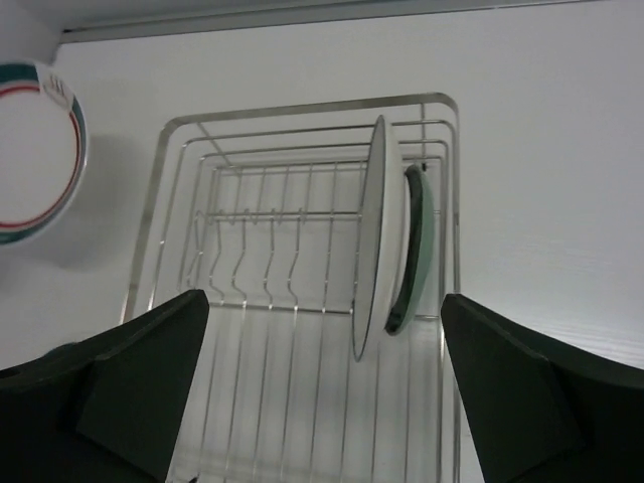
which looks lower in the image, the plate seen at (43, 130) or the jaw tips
the jaw tips
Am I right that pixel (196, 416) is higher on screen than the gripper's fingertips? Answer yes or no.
no
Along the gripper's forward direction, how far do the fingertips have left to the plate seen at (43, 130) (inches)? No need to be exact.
11in
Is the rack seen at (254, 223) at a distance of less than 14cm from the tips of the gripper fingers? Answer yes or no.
no
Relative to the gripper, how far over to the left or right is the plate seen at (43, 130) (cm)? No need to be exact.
left by 30cm
